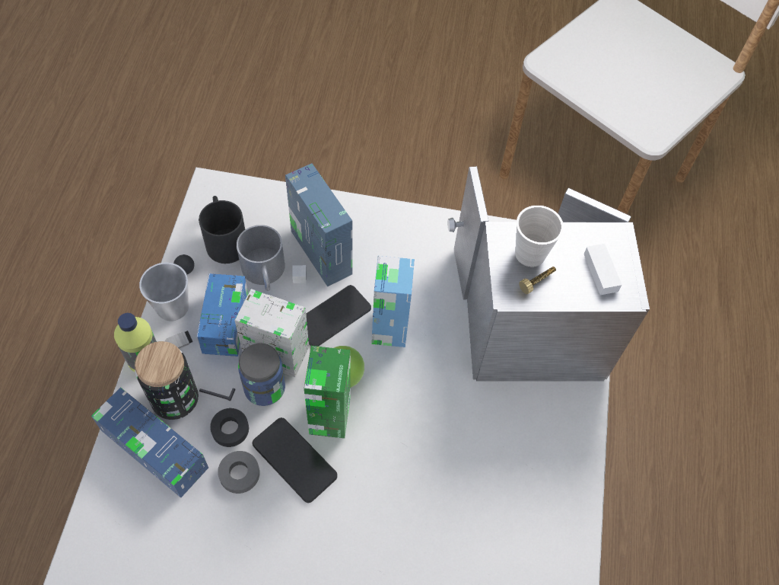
Operator: What is the distance between the camera and the cup at (537, 231)?
Robot: Roughly 4.7 ft.
Operator: Estimate the distance between the camera and the ball at (185, 263).
Robot: Estimated at 5.5 ft.
Operator: How far is it from the bottle at (132, 337) over to the cup at (537, 231)?
Robot: Estimated: 2.3 ft.
Operator: Would you say the bottle at (132, 337) lies more than 2.6 ft from where the camera is?
Robot: Yes.
Operator: From this vantage point, how far off is the spot at (408, 563)?
Robot: Roughly 4.7 ft.
Operator: Quick check: how far is the ball at (185, 263) from the spot at (129, 417)?
Robot: Estimated: 1.1 ft.
Operator: Estimate the camera's range to the spot at (129, 417).
Robot: Close to 4.8 ft.
